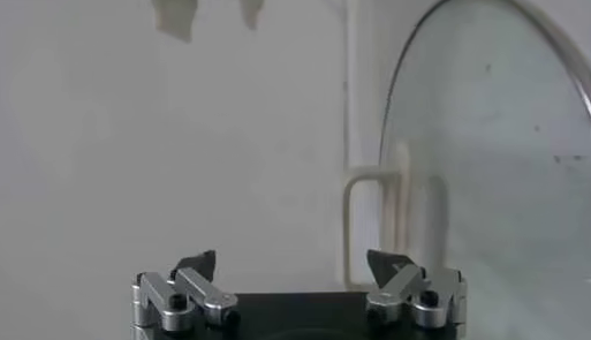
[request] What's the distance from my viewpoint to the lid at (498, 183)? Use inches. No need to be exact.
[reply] 8 in.
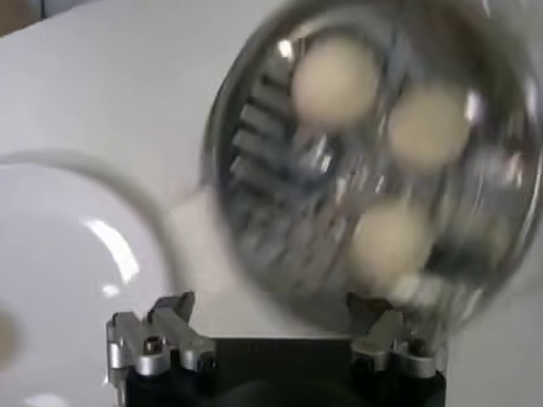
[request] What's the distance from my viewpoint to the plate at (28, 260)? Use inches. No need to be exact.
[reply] 18 in.
